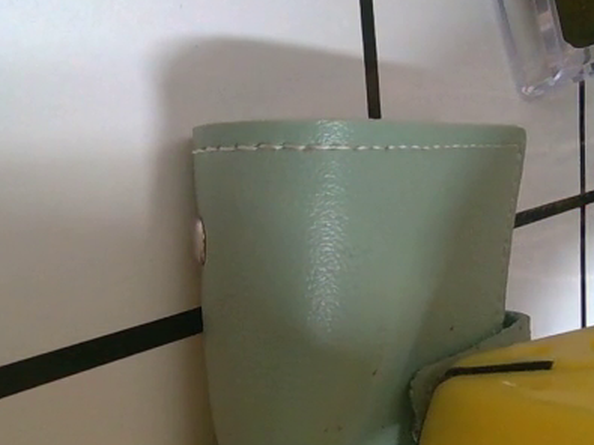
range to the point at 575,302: 19 cm.
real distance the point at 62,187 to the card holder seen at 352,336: 4 cm.
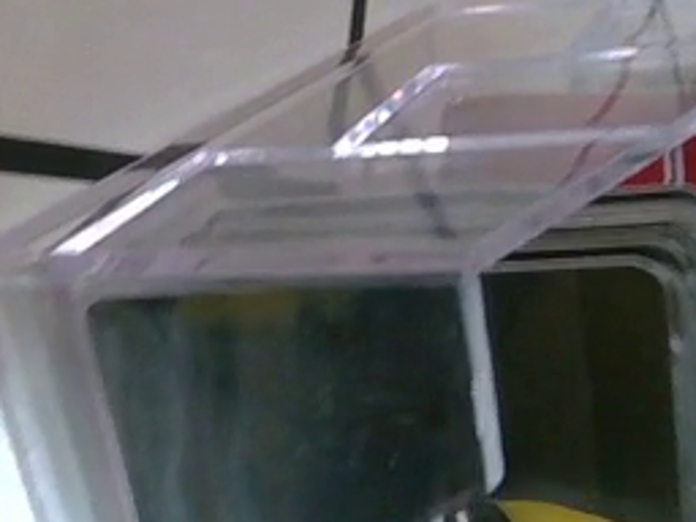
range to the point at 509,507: 9 cm.
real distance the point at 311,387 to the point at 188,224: 3 cm.
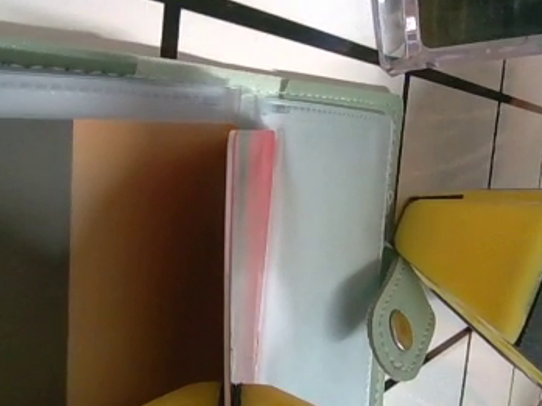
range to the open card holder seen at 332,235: 15 cm.
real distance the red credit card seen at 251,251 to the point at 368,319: 6 cm.
